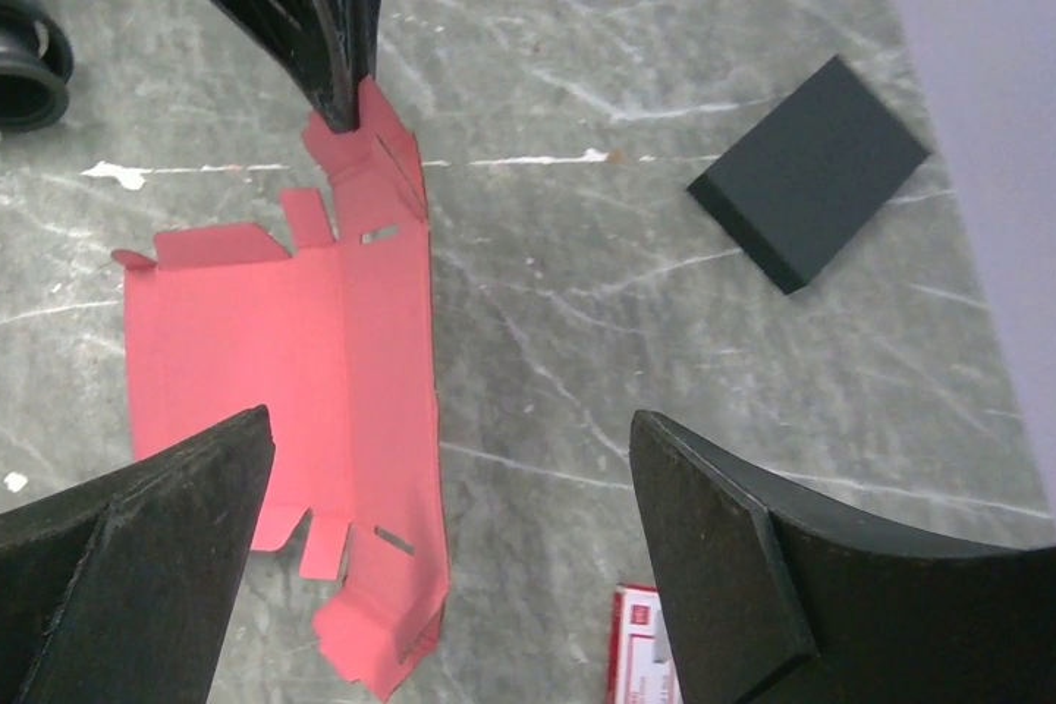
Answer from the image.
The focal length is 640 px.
(1) Determine whether the black box is wider than 50 millimetres. (yes/no)
Solution: Yes
(2) Range to the small red-and-white carton? Give it in mm. A rough figure will do.
Solution: 343 millimetres
(3) Based on this photo, what's the distance between the black box at (811,172) and the small red-and-white carton at (643,668)? Give it in mm. A rough figure will do.
Solution: 334 millimetres
(4) Depth estimate for the black box, please. Give it in mm. A rough figure will do.
Solution: 428 millimetres
